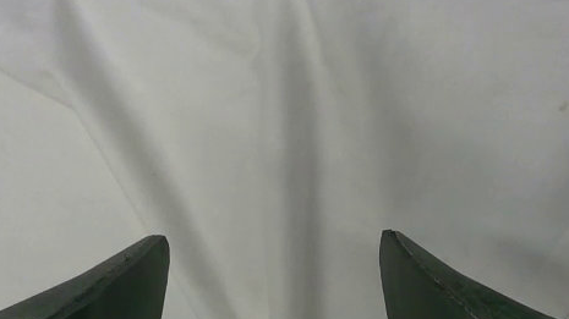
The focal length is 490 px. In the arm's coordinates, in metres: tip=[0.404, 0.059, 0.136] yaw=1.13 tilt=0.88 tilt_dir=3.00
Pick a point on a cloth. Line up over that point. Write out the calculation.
Cloth: at (264, 75)
Going straight down, the gripper lands at: (350, 210)
Offset right in the image ≈ -0.043 m
Offset up in the image ≈ 0.070 m
Image right, in the arm's axes = (cos(yaw), sin(yaw)) = (cos(1.13), sin(1.13)) = (0.427, 0.904)
Image up, in the arm's axes = (-sin(yaw), cos(yaw)) = (-0.904, 0.427)
Move = offset right × image right + offset up × image up = -0.043 × (0.427, 0.904) + 0.070 × (-0.904, 0.427) = (-0.082, -0.009) m
New position = tip + move = (0.404, 0.059) + (-0.082, -0.009) = (0.322, 0.050) m
Distance to move = √((-0.082)² + (-0.009)²) = 0.082 m
Lined up to begin with (within 0.02 m)? 0.082 ≥ 0.02, so no
